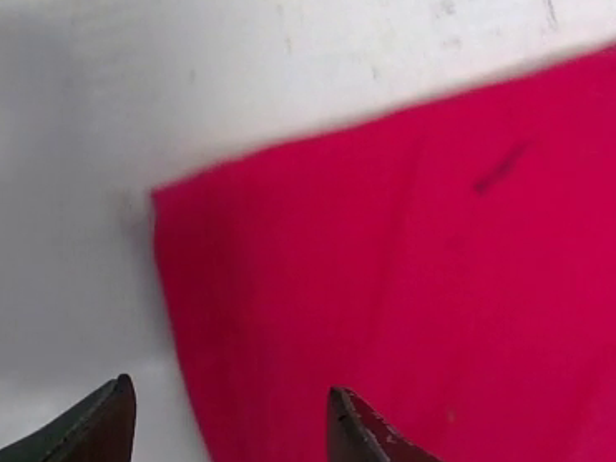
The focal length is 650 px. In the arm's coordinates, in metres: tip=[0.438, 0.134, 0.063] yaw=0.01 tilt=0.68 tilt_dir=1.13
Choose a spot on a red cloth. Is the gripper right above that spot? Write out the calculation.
Red cloth: at (535, 263)
Where the gripper would land: (186, 342)
Error right in the picture ~ 0.126 m
Error up in the picture ~ 0.016 m
Picture right, in the arm's axes = (cos(yaw), sin(yaw)) = (cos(0.01), sin(0.01)) = (1.000, 0.010)
Picture up, in the arm's axes = (-sin(yaw), cos(yaw)) = (-0.010, 1.000)
Move = error right * picture right + error up * picture up = 0.126 * (1.000, 0.010) + 0.016 * (-0.010, 1.000) = (0.126, 0.017) m
Goal = tip + move = (0.438, 0.134) + (0.126, 0.017) = (0.564, 0.151) m
Distance to move = sqrt(0.126**2 + 0.017**2) = 0.127 m
Lined up (within 0.02 m)? 0.127 >= 0.02, so no
